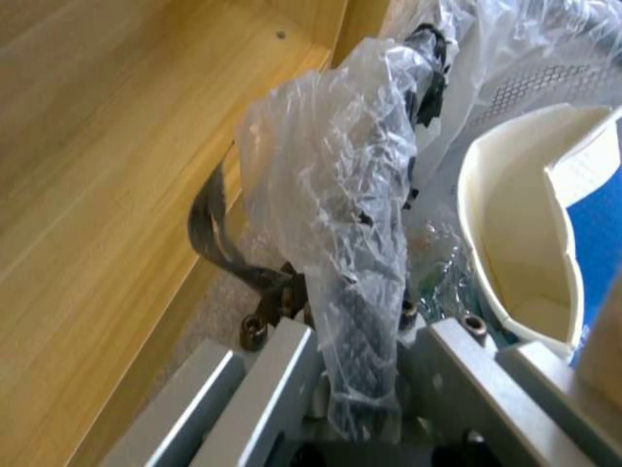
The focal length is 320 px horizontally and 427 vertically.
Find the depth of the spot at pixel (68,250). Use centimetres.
It's roughly 28.0 centimetres from the lens.
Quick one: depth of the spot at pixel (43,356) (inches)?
Approximately 9.7 inches.
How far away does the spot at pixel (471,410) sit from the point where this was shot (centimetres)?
The depth is 7.8 centimetres.
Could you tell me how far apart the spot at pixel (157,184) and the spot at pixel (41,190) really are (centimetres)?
Approximately 10.1 centimetres.
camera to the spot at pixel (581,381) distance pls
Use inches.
It's about 2.9 inches away.
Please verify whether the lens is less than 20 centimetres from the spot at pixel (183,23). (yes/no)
No.
